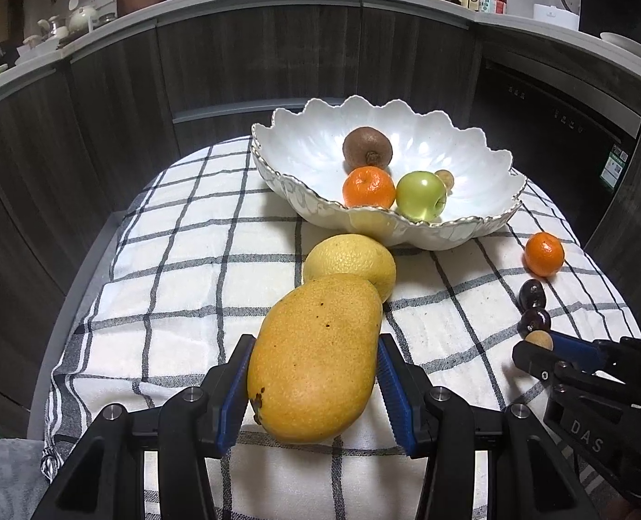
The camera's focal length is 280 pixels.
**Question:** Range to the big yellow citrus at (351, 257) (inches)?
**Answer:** 6.4

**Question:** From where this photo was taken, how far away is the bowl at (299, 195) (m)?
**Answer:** 0.193

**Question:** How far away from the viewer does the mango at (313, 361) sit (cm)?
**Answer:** 8.9

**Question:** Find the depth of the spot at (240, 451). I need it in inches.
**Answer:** 4.9

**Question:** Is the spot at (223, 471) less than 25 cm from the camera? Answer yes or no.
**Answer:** Yes

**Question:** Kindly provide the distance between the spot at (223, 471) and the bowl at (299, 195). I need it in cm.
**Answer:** 18.0

